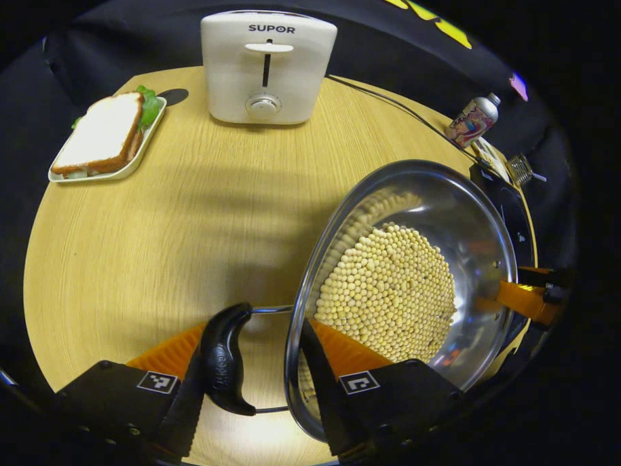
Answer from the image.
Query: Could you work out the distance between the surface at x=167, y=228 and the surface at x=349, y=229?
Result: 151 millimetres
Query: Would you say the surface at x=285, y=164 lies more than 90 millimetres from where the camera is? Return a boolean.
Result: True
Query: How far does the camera sit from the surface at x=180, y=385?
Result: 54 millimetres
Query: How far is the surface at x=252, y=95 from me, looking through this camera?
Result: 165 millimetres
Query: closer one? the surface at x=167, y=228 / the surface at x=425, y=137
Result: The surface at x=167, y=228
Query: Tell me the distance from the camera to the surface at x=349, y=229.
Result: 174 millimetres
Query: How far is the surface at x=138, y=139 from me, looking through this camera?
Result: 153 millimetres
